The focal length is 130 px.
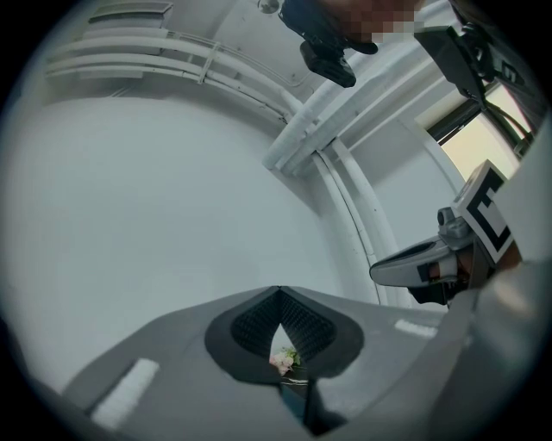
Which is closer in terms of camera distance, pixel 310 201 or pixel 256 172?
pixel 256 172

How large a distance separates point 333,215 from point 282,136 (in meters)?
0.777

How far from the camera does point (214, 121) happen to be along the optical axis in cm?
92.3

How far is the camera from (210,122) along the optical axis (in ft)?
2.916

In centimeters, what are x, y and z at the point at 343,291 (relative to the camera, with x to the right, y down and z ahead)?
(54.3, 58.3, 92.0)

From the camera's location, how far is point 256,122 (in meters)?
1.385

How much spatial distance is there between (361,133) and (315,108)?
0.543m

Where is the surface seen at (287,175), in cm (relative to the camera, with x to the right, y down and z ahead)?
(9.8, -43.1, 119.1)

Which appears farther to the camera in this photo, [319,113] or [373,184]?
[373,184]

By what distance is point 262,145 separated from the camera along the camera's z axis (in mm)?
1190

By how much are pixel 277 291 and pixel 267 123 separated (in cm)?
204.2

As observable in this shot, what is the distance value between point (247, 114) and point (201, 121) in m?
0.772

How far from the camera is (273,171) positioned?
108.4 cm

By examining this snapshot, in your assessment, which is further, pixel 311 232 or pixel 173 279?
pixel 311 232

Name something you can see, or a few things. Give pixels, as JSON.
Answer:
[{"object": "flower", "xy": [284, 361]}]

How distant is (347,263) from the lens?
95.4cm

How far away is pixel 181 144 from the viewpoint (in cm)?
63.6

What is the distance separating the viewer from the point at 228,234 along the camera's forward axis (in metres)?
0.601
